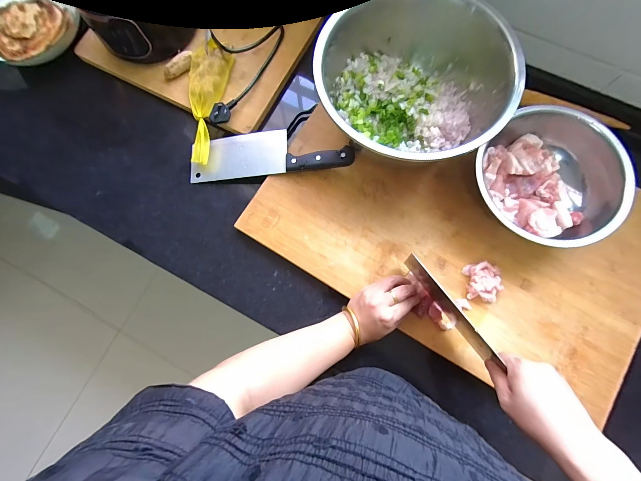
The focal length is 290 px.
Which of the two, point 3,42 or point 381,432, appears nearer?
point 381,432

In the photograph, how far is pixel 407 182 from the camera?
47.2 cm

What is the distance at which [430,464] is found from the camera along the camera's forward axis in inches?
6.51

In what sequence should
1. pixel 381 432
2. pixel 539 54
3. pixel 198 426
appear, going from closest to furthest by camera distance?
pixel 381 432, pixel 198 426, pixel 539 54

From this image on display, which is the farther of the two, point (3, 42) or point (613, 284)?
point (3, 42)

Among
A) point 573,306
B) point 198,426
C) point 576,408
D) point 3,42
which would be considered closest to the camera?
point 198,426

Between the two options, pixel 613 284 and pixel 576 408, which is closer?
pixel 576 408

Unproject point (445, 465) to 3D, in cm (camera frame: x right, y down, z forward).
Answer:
(7.3, 13.0, 16.7)

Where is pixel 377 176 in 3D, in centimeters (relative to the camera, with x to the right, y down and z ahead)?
(9.4, -10.5, 47.5)

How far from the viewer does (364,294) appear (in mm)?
400

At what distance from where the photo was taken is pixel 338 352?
37.4cm

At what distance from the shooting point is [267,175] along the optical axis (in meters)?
0.482

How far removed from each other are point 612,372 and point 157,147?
2.617ft

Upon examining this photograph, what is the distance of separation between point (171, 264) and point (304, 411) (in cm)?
37.4

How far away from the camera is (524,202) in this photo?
0.419 metres

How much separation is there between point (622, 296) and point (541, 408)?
283 millimetres

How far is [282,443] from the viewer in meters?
0.169

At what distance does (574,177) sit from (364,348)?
0.464 meters

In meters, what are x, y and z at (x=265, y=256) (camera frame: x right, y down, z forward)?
(-0.090, 0.026, 0.470)

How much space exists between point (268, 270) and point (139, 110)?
15.49 inches

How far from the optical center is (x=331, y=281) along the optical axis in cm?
44.5

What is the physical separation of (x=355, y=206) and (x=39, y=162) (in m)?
0.567

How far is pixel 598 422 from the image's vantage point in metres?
0.394
